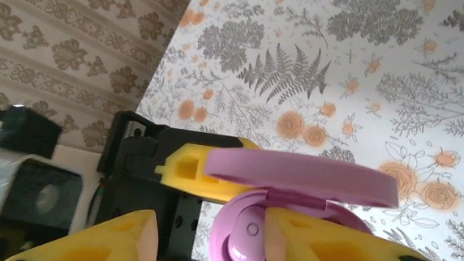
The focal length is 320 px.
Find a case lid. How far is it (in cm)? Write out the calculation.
Location: (313, 176)
Edges: (208, 158), (396, 190)
Apparent size = √((396 − 208)² + (190 − 158)²) = 191 px
Actual size ≈ 5.3 cm
Distance = focal length × actual size / apparent size = 320 × 5.3 / 191 = 8.9 cm
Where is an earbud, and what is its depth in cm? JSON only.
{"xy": [247, 253], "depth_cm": 10.8}
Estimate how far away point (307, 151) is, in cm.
42.5
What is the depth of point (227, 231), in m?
0.116
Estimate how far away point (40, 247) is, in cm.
6.9
